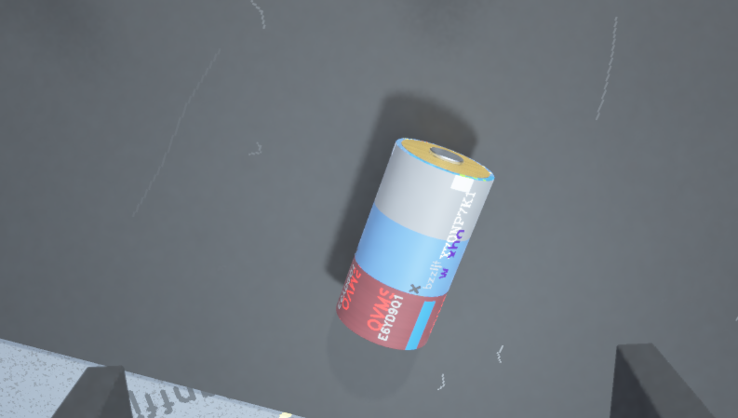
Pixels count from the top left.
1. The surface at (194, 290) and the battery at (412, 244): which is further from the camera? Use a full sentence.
Between the battery at (412, 244) and the surface at (194, 290), the one that lies farther from the camera is the surface at (194, 290).
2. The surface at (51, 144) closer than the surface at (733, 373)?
yes
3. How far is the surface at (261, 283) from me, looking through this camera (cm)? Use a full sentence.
The surface at (261, 283) appears at a camera distance of 26.5 cm.
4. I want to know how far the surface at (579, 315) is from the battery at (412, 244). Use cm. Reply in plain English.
Straight-line distance, the surface at (579, 315) to the battery at (412, 244): 8.6 cm.
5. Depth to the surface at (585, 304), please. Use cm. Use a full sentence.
Seen from the camera, the surface at (585, 304) lies at a depth of 27.7 cm.
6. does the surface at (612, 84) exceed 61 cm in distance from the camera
no
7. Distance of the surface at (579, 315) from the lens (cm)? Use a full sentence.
From the viewpoint of this photo, the surface at (579, 315) is 27.8 cm away.
